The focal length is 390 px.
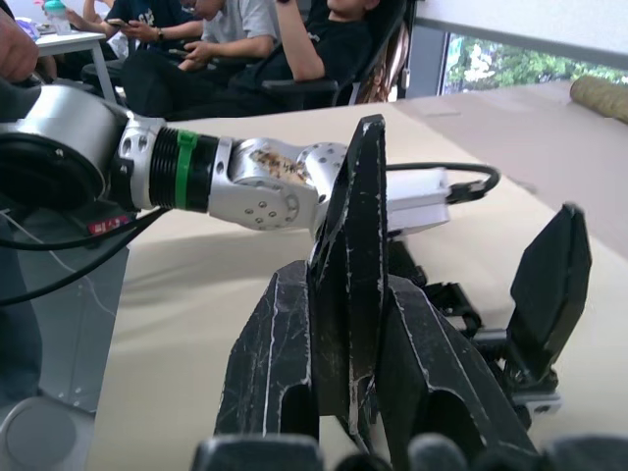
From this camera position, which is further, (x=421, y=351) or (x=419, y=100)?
(x=419, y=100)

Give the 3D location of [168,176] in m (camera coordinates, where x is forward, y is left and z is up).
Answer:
(0.248, 0.095, 0.038)

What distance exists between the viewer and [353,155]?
7.7 centimetres

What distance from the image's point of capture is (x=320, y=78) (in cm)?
110.6

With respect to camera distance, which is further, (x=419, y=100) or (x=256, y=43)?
(x=256, y=43)

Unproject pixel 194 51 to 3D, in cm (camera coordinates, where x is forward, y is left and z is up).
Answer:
(142.4, 44.9, 68.7)

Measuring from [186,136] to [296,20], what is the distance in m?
0.966

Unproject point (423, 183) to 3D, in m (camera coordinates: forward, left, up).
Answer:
(0.199, -0.057, 0.026)

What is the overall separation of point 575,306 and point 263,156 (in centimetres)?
19.7

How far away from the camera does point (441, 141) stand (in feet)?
1.638

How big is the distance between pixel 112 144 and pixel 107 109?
0.025 m

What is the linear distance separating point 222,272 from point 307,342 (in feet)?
0.860

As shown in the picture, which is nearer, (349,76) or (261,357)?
(261,357)

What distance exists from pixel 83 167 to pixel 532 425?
0.932 ft

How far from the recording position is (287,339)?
0.207 feet

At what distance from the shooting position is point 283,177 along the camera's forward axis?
26.0cm

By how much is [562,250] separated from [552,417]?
4.38 inches

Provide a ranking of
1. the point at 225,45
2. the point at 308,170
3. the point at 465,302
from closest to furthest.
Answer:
the point at 465,302, the point at 308,170, the point at 225,45

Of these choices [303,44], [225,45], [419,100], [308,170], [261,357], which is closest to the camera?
[261,357]

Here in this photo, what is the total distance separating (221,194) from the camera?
0.258 m

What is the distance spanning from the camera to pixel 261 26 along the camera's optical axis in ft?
4.388

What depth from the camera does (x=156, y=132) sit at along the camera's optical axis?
24.6cm

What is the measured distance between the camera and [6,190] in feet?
0.737
